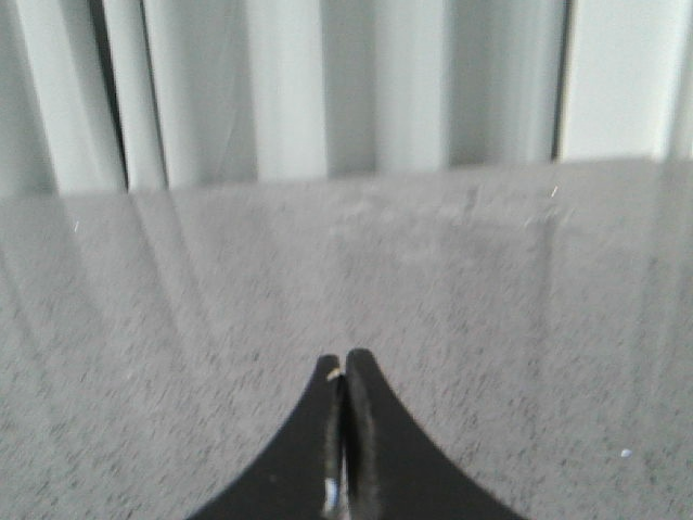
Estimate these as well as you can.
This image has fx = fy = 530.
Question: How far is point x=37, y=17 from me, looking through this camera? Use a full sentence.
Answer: The estimated depth of point x=37, y=17 from the camera is 25.4 in.

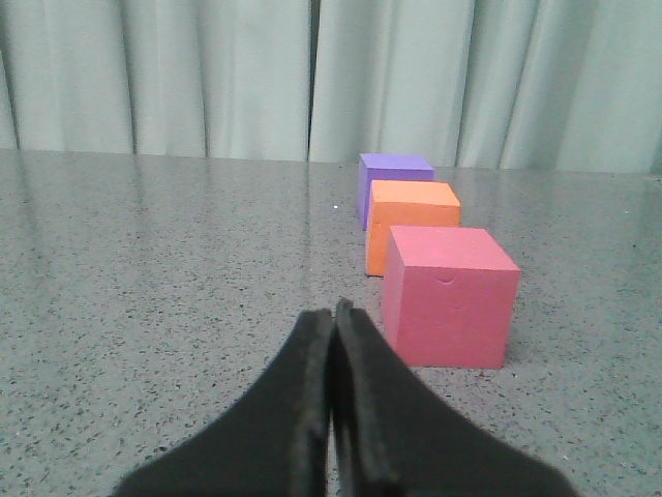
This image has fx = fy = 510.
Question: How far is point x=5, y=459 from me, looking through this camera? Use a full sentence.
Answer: The estimated depth of point x=5, y=459 from the camera is 8.2 in.

